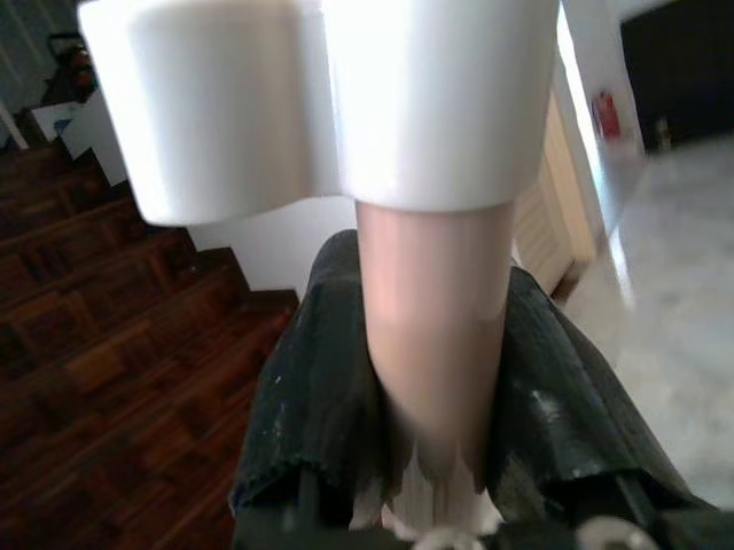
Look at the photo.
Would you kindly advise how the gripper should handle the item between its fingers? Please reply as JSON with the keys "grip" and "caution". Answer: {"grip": "Hold the smooth pinkish cylinder evenly between both fingers", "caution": "Keep it steady, as the wider white top could make it tip or twist"}
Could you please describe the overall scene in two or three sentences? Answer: A gripper with dark fingers is holding a pinkish cylinder with a wide white top, seen close up. Behind it is an indoor space with dark brown wooden steps on the left and a pale floor on the right. The view is tilted, and the background is somewhat blurry.
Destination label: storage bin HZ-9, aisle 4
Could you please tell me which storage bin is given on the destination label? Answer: HZ-9
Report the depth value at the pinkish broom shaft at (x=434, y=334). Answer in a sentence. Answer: The distance from the camera to the pinkish broom shaft at (x=434, y=334) comes out to 5.4 cm.
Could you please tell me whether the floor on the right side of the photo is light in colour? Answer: Yes, it is light.
